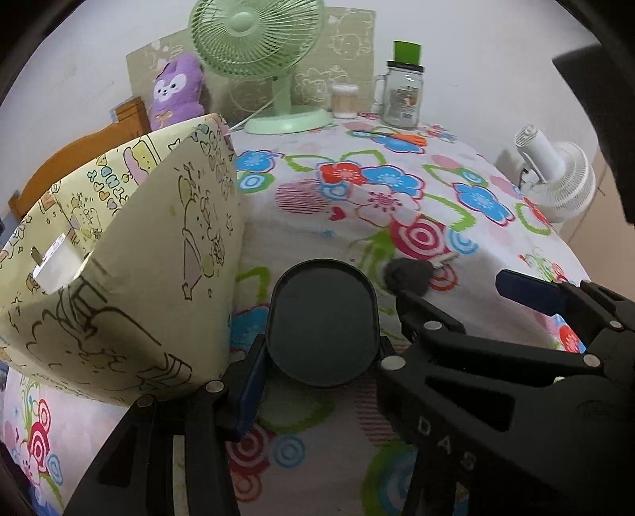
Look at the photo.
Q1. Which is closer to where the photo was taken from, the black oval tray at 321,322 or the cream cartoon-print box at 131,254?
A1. the cream cartoon-print box

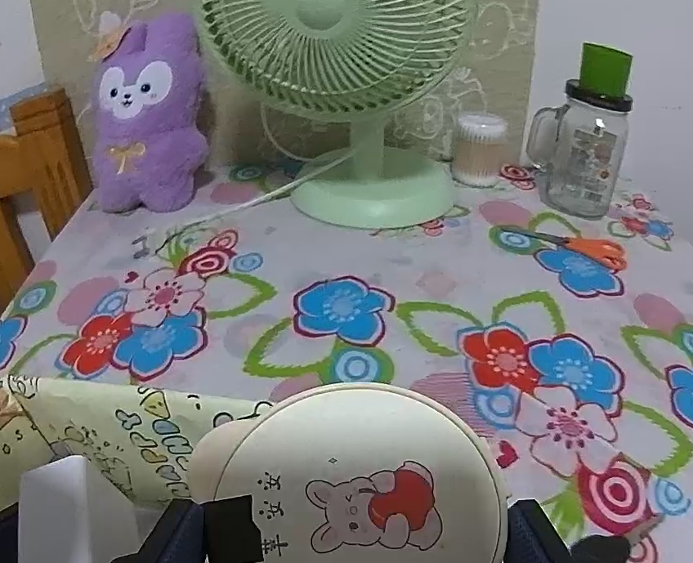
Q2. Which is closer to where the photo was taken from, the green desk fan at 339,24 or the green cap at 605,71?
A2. the green desk fan

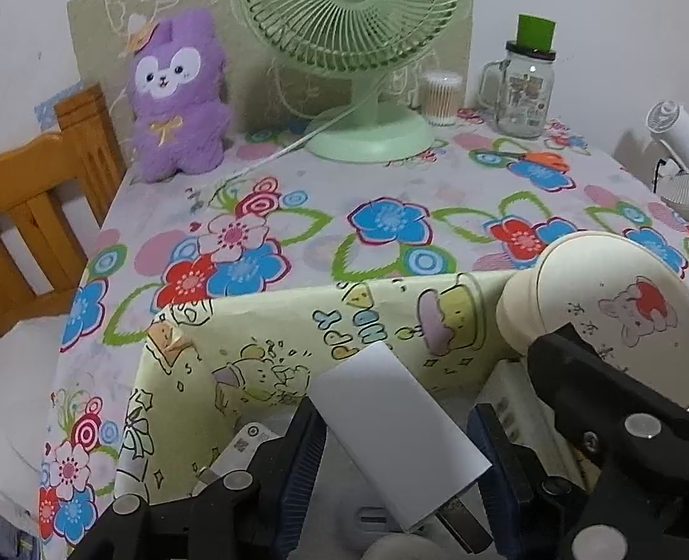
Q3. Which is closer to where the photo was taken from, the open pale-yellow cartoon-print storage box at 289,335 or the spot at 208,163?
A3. the open pale-yellow cartoon-print storage box at 289,335

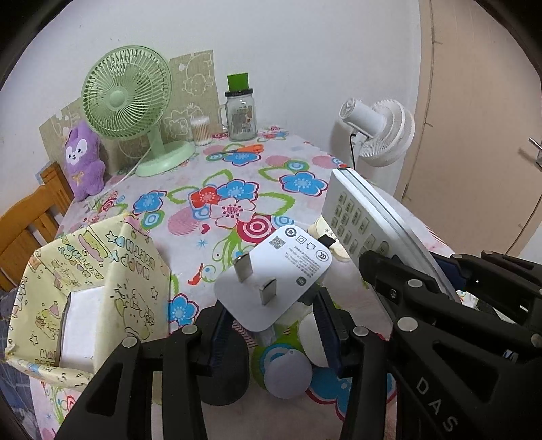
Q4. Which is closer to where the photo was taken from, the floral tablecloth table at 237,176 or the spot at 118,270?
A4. the spot at 118,270

